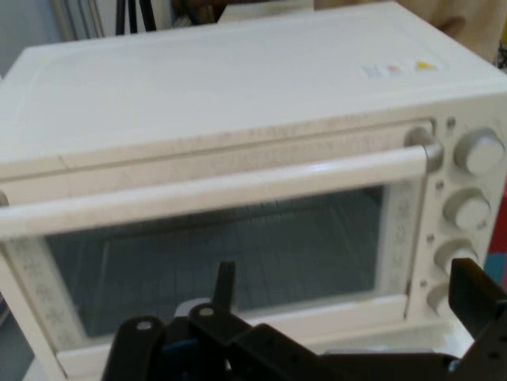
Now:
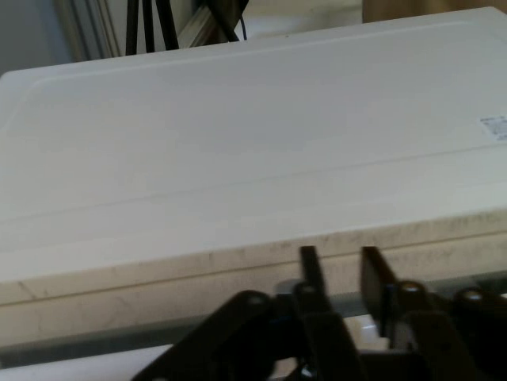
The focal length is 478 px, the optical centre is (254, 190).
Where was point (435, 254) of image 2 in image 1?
[322, 144]
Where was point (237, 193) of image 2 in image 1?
[198, 110]
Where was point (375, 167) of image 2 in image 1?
[289, 95]
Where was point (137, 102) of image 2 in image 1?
[129, 65]
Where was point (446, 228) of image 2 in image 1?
[327, 125]
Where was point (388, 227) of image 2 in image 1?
[290, 123]
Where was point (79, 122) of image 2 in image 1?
[87, 77]
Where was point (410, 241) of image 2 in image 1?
[305, 134]
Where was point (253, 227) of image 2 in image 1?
[206, 126]
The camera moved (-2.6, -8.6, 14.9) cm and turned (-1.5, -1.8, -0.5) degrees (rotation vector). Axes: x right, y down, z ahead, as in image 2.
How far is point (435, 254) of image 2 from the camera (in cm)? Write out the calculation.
Match in image 1: (322, 144)
Lens distortion: small
With the camera's turn undone = (322, 144) rotated by (1.5, 1.8, 0.5) degrees = (338, 132)
Disparity in y = 132 - 254 = -122 px
Pixels from centre = 132 - 190 = -58 px
Depth = (focal length * move down - pixels from centre * move ahead) / disparity = (478 * (-8.6) - (-58) * 14.9) / (-122) = (-4110.8 - (-864.2)) / (-122) = -3246.6 / (-122) = 26.6 cm
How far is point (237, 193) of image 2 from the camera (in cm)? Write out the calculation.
Match in image 1: (198, 110)
Lens distortion: small
With the camera's turn undone = (198, 110) rotated by (1.5, 1.8, 0.5) degrees = (214, 97)
Disparity in y = 97 - 193 = -96 px
Pixels from centre = 97 - 190 = -93 px
Depth = (focal length * move down - pixels from centre * move ahead) / disparity = (478 * (-8.6) - (-93) * 14.9) / (-96) = (-4110.8 - (-1385.7)) / (-96) = -2725.1 / (-96) = 28.4 cm
